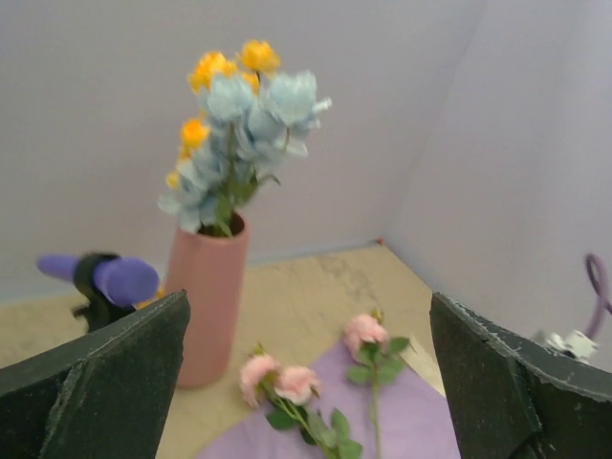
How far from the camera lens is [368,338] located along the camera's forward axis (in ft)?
2.41

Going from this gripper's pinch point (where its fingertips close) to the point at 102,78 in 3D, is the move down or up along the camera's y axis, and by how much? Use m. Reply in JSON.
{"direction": "up", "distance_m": 0.240}

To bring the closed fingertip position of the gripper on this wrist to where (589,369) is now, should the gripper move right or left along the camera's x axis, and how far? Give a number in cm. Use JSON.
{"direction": "right", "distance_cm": 5.6}

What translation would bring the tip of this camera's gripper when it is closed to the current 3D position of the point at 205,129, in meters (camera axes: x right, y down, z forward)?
(-0.102, -0.126, 0.271)

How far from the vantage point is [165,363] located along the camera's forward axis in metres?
0.13

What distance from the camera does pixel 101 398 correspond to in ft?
0.30

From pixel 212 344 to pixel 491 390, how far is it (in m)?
0.55

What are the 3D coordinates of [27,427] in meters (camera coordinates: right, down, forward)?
(-0.046, 0.033, 0.070)

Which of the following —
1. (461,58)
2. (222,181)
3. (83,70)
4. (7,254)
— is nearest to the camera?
(222,181)

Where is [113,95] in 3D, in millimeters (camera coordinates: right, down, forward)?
(-282, -197, 620)

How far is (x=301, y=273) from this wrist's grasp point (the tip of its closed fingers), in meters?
0.80

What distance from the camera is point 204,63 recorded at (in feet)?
1.53

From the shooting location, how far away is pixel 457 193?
0.98 meters

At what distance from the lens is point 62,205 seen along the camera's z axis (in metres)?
0.67

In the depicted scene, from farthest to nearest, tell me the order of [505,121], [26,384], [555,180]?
[505,121] > [555,180] > [26,384]

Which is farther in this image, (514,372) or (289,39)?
(289,39)

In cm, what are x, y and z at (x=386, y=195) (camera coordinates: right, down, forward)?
(21.5, -8.9, 107.7)

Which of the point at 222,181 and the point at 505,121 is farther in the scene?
the point at 505,121

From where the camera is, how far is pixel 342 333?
81.7cm

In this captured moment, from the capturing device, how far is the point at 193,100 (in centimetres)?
68.1

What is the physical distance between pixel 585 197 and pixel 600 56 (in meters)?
0.26

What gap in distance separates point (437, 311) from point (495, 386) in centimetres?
4.8

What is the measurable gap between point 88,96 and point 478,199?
79.3 cm

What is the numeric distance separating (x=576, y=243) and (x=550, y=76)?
0.34 meters

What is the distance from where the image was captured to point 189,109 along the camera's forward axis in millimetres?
687

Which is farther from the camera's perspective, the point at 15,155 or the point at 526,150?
the point at 526,150
